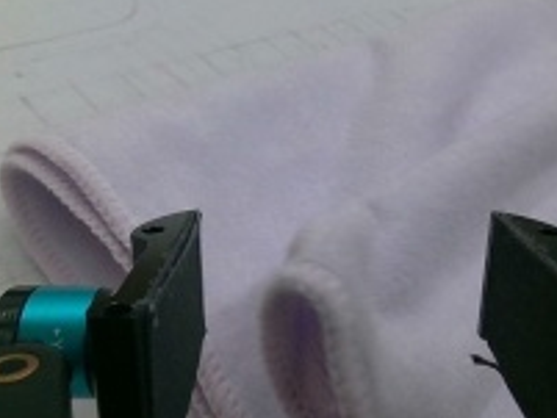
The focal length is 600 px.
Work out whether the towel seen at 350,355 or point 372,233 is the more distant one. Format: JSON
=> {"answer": "point 372,233"}
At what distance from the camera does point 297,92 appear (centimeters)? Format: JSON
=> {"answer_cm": 21.7}
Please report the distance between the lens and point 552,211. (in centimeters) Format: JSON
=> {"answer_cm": 20.0}
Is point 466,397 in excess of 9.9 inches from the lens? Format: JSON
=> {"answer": false}
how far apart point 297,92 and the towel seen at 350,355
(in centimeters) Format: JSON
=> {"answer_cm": 13.8}
